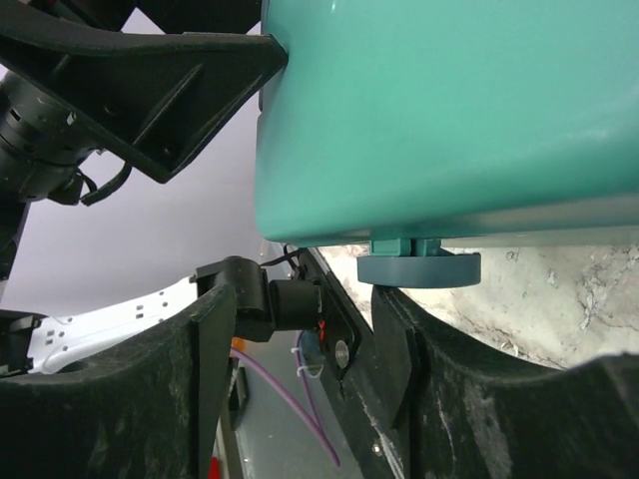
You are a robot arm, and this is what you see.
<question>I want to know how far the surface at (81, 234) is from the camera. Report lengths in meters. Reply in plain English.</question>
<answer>In camera coordinates, the surface at (81, 234) has a depth of 0.64 meters.</answer>
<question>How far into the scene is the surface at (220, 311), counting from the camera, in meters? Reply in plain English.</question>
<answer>The range from the camera to the surface at (220, 311) is 0.12 meters.</answer>
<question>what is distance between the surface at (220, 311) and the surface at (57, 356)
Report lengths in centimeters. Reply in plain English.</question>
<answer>The surface at (57, 356) lies at a distance from the surface at (220, 311) of about 39 centimeters.</answer>
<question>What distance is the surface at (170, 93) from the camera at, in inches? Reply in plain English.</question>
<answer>From the lens, the surface at (170, 93) is about 7 inches away.</answer>
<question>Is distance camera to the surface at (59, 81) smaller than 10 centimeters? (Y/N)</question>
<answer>N</answer>
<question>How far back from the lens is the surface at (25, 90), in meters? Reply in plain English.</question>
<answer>The depth of the surface at (25, 90) is 0.20 meters.</answer>
